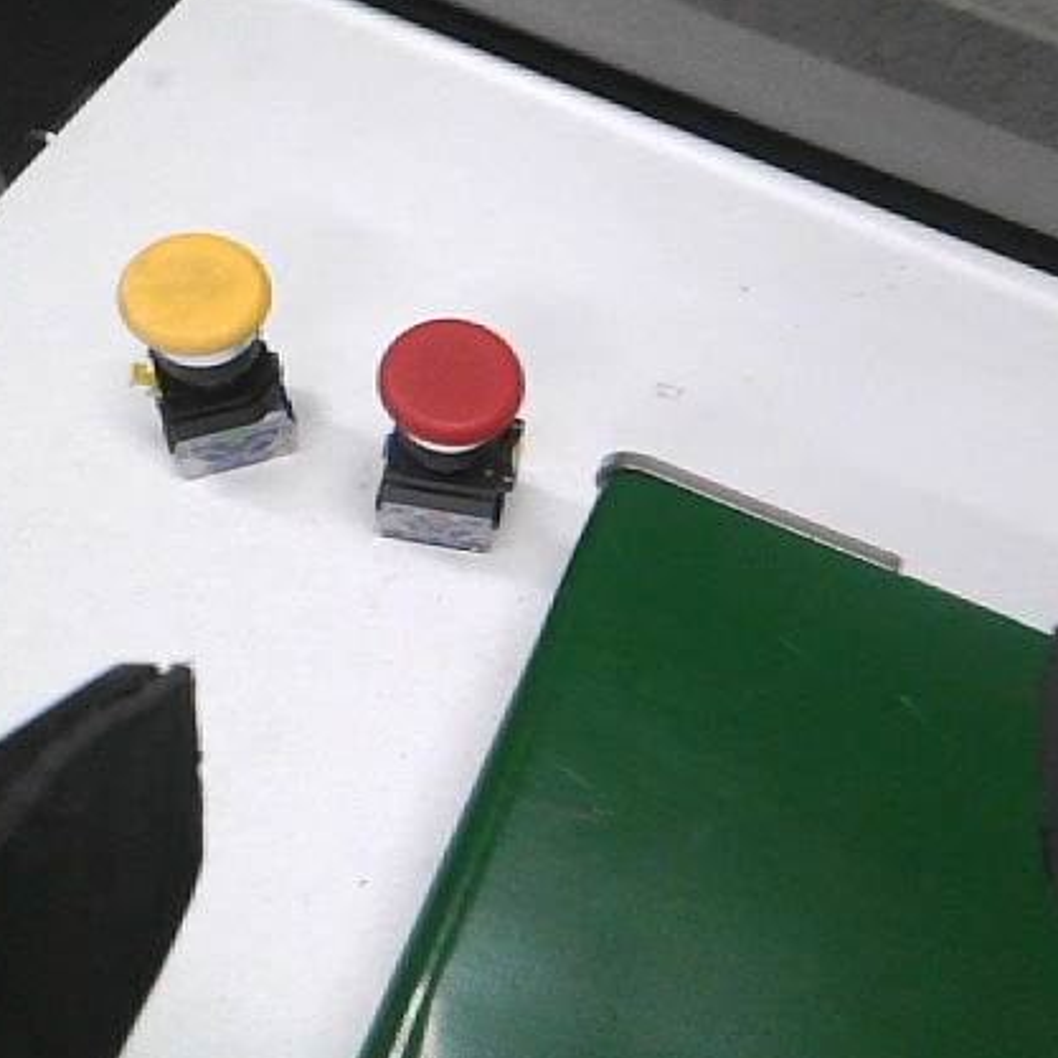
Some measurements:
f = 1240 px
The width of the red button at (450, 379) is four centimetres.
The camera sees the yellow button at (196, 293) at a depth of thirty-two centimetres.
